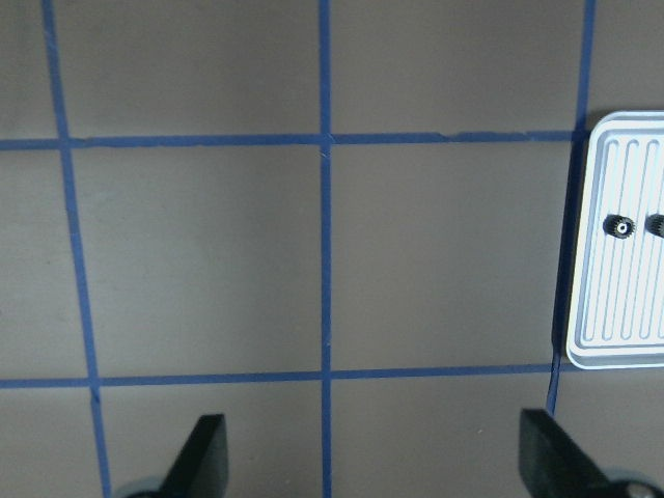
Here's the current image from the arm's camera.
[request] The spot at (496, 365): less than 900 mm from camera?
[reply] Yes
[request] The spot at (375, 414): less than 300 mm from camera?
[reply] No
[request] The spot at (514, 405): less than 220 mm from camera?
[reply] No
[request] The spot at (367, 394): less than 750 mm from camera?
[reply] Yes
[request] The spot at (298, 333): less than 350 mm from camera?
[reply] No
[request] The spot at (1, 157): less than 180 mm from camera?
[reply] No
